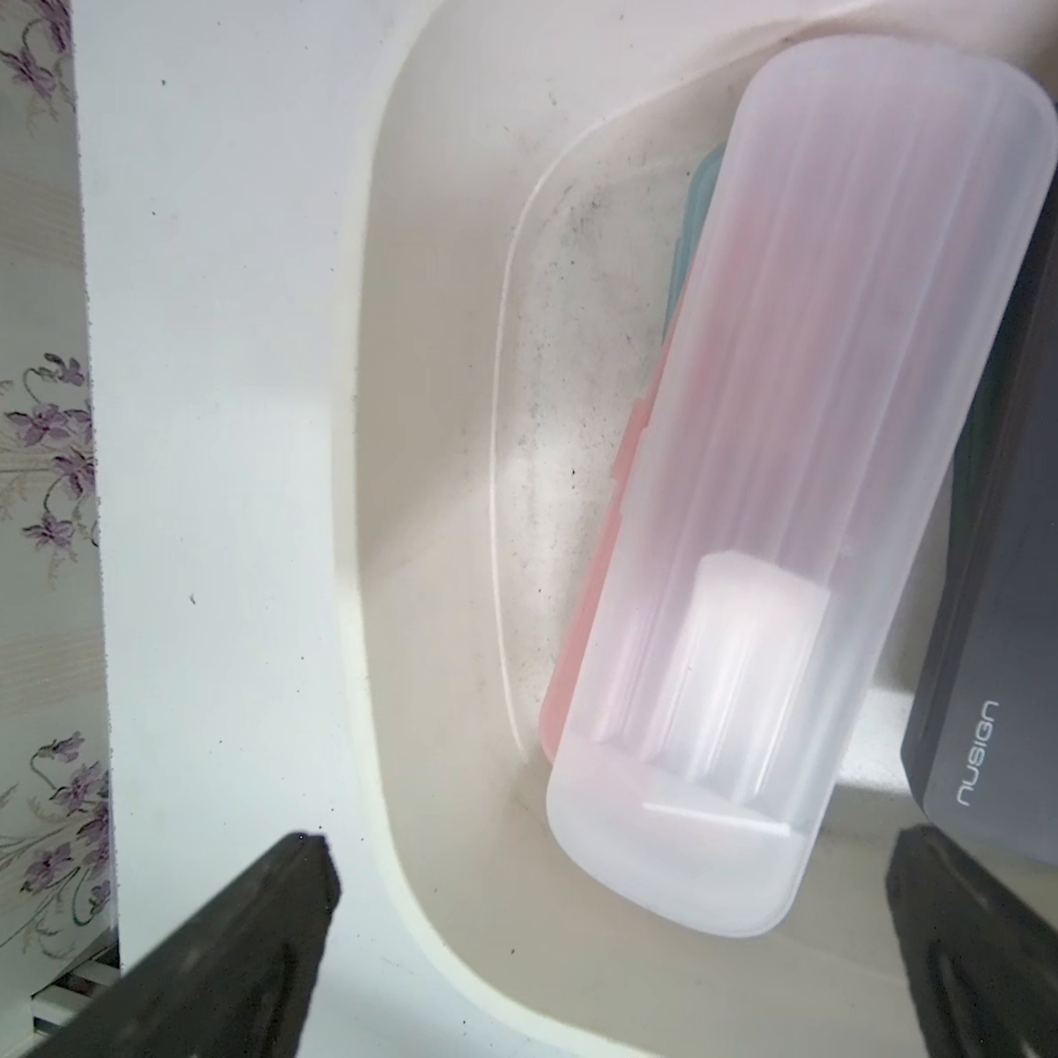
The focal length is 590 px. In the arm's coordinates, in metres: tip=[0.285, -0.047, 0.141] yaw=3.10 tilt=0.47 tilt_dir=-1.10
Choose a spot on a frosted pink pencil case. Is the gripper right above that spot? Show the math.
Frosted pink pencil case: pixel (785, 458)
Going straight down, the gripper lands at: (678, 703)
Offset right in the picture ≈ 0.027 m
Offset up in the picture ≈ 0.062 m
Picture right, in the arm's axes = (cos(yaw), sin(yaw)) = (cos(3.10), sin(3.10)) = (-0.999, 0.042)
Picture up, in the arm's axes = (-sin(yaw), cos(yaw)) = (-0.042, -0.999)
Move = offset right · picture right + offset up · picture up = 0.027 · (-0.999, 0.042) + 0.062 · (-0.042, -0.999) = (-0.030, -0.061) m
Goal = tip + move = (0.285, -0.047) + (-0.030, -0.061) = (0.255, -0.108) m
Distance to move = √((-0.030)² + (-0.061)²) = 0.068 m
Lined up (within 0.02 m)? 0.068 ≥ 0.02, so no
